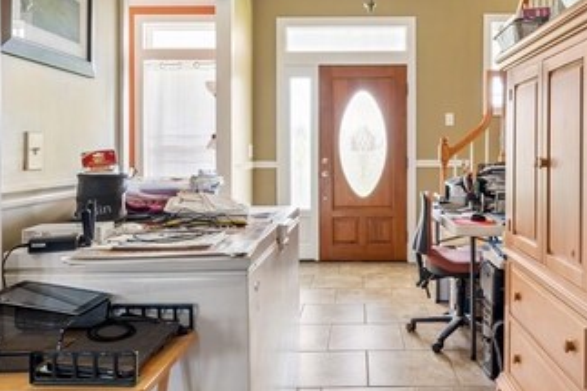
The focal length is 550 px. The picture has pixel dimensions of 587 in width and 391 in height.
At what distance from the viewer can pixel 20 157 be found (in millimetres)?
1831

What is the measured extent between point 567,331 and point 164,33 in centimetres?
557

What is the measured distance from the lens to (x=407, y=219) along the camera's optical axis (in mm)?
5589

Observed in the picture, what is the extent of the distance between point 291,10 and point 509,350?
4.29 meters

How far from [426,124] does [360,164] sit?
2.61 feet

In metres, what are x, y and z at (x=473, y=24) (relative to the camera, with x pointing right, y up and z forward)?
(1.88, 1.78, 5.40)

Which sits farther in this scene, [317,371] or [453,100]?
[453,100]

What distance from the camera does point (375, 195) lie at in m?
5.64

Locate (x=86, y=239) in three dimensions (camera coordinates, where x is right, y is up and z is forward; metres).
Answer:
(-0.62, -0.13, 1.80)

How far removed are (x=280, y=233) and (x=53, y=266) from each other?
0.83m

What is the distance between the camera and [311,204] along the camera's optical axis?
576 cm

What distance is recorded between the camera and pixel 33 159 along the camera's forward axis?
189 centimetres

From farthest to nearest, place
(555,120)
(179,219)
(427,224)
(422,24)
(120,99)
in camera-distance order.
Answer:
(422,24) > (427,224) > (120,99) > (179,219) > (555,120)

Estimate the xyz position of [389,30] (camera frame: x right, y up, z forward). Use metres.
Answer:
(1.02, 1.73, 5.51)

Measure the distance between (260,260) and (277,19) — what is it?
14.2 feet

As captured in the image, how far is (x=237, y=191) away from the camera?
4889 mm

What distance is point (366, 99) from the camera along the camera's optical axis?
18.3 feet

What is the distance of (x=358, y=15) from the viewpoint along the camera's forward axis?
5.51 m

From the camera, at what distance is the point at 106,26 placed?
240 centimetres

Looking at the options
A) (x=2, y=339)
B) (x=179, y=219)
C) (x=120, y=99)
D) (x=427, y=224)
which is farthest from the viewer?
(x=427, y=224)

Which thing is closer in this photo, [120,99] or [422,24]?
[120,99]

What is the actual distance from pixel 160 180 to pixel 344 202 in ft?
11.4

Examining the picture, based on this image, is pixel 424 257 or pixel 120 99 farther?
pixel 424 257
